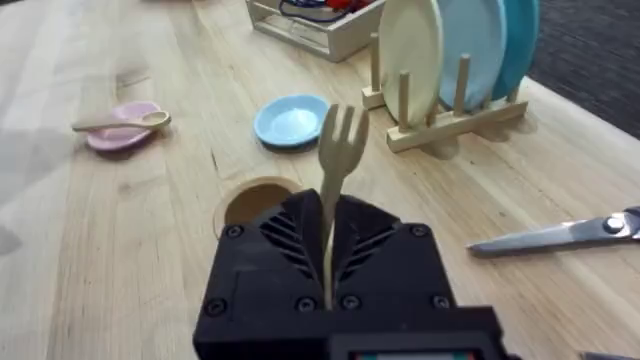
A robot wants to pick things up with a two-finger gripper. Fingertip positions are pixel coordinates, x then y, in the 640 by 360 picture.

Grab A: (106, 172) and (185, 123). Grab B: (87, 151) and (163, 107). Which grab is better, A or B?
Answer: B

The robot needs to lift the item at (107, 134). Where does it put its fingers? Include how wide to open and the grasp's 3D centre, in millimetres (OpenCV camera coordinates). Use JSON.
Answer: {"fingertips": [[89, 153], [161, 106]], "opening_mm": 90, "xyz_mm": [-214, -50, 397]}

